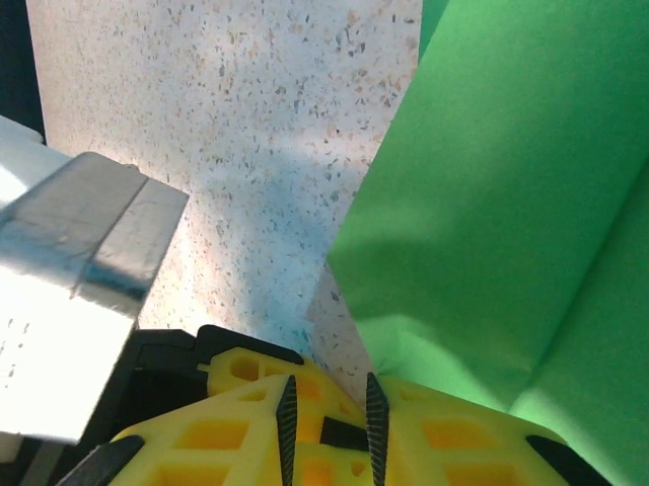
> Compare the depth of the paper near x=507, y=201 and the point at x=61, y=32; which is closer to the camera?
The paper near x=507, y=201 is closer.
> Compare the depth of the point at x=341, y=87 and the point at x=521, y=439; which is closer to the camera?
The point at x=521, y=439 is closer.
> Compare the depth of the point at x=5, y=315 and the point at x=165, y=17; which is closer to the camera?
The point at x=5, y=315 is closer.
